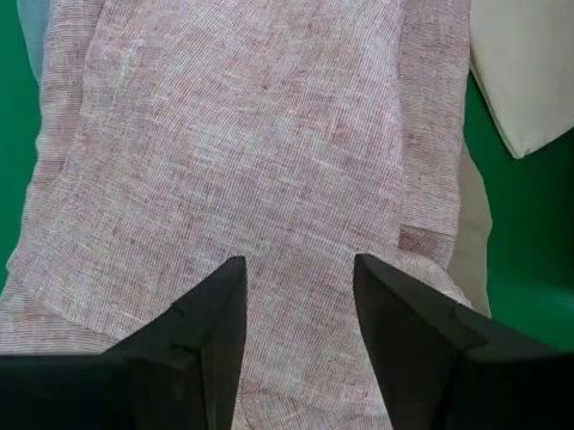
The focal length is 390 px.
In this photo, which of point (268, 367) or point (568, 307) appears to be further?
point (568, 307)

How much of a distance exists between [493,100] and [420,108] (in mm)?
160

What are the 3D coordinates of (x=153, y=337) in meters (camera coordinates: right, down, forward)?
(-0.022, 0.020, 0.062)

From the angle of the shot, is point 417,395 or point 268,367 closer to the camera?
point 417,395

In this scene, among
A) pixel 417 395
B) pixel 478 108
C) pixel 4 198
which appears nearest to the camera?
pixel 417 395

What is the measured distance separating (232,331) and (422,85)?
0.185m

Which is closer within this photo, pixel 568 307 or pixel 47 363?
pixel 47 363

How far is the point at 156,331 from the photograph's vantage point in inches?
2.54

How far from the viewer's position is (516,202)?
1.150 feet

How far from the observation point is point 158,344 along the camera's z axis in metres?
0.060

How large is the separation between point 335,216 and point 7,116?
23.8 cm

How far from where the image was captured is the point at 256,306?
0.170 m

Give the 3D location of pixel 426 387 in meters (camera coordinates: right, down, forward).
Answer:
(0.025, 0.031, 0.072)

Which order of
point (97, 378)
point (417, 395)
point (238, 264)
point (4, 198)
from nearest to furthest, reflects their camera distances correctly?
point (97, 378), point (417, 395), point (238, 264), point (4, 198)

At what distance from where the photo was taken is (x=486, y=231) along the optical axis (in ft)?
0.952

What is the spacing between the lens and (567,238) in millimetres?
366

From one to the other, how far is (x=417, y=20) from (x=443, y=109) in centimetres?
5.0

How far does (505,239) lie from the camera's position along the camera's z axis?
1.147 feet

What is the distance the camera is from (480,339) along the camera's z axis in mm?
63

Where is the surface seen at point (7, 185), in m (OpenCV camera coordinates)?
(-0.193, -0.020, 0.255)

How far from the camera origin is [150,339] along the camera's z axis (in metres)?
0.062

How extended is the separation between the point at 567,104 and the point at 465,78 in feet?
0.624
